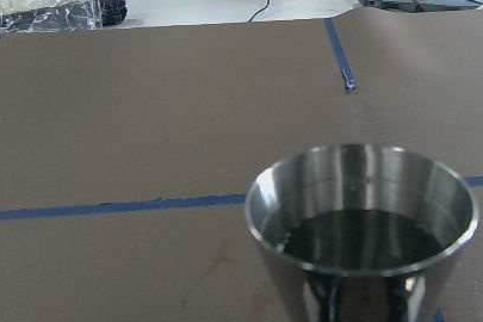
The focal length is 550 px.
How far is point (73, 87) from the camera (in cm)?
51.1
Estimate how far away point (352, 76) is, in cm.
50.5
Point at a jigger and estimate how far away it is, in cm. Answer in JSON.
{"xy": [360, 228], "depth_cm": 13.5}
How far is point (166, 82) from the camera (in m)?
0.512
